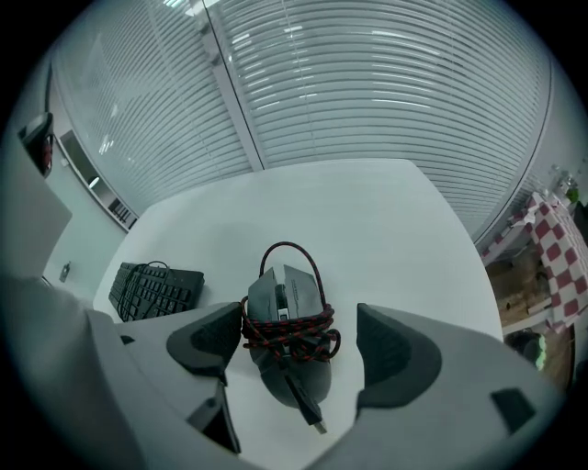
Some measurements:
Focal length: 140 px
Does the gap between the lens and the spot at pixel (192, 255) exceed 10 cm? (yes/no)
Yes
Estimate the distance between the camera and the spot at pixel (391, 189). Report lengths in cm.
21.3 cm
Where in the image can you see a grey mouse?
(287, 341)
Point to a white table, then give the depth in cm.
(387, 220), 17.7 cm
